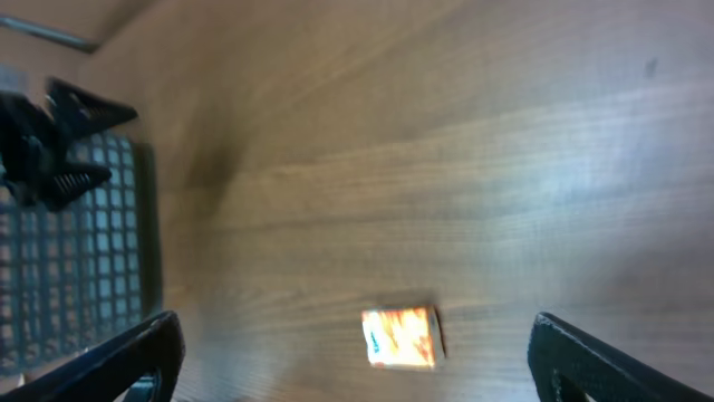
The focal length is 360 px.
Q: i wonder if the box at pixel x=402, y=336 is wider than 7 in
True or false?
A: False
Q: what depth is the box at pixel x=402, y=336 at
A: 13.6 in
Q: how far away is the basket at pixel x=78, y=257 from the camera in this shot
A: 21.5 in
